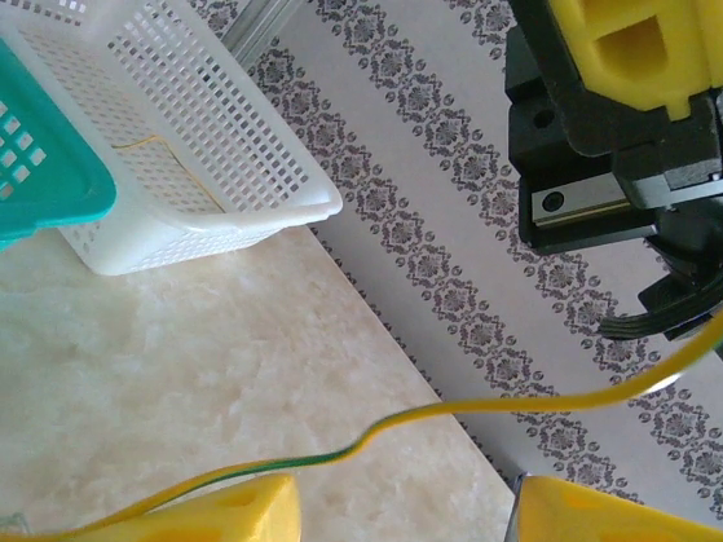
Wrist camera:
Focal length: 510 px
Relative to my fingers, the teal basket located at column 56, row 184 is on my left.
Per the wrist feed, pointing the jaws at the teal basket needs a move up.
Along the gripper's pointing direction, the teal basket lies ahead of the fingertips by twenty centimetres.
